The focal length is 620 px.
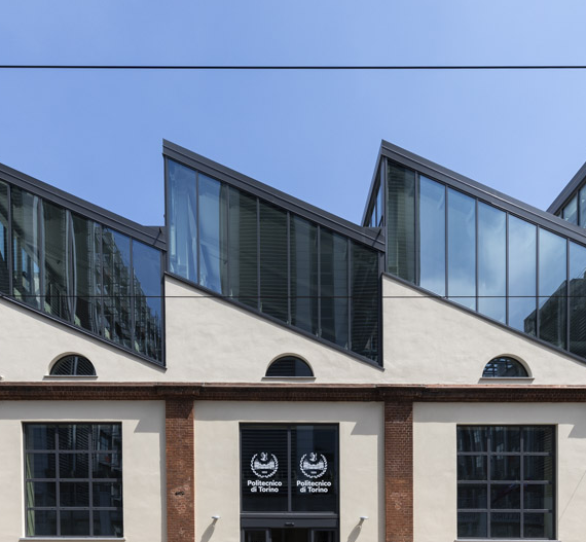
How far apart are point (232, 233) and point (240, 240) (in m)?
0.29

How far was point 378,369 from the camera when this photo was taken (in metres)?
18.2

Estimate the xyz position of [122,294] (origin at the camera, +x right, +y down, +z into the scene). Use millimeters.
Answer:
(-5123, 715, 18532)

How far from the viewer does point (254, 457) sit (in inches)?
711

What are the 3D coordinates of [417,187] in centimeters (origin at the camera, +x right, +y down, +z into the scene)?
(382, -255, 1893)

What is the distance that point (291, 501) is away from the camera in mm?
17970

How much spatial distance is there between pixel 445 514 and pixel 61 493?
36.7 feet

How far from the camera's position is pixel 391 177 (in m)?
19.0

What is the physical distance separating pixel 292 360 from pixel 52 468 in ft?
25.2

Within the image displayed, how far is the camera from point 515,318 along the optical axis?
727 inches

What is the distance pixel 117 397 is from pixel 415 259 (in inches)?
383

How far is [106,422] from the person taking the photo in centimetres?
1797

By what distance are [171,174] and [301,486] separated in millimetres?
10144

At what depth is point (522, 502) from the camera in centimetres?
1804

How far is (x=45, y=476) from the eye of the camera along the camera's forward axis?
58.9 feet

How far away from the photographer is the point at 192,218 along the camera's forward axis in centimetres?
1873

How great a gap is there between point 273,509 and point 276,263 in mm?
7203

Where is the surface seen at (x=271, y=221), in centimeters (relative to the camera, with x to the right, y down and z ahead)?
(-64, -150, 1879)
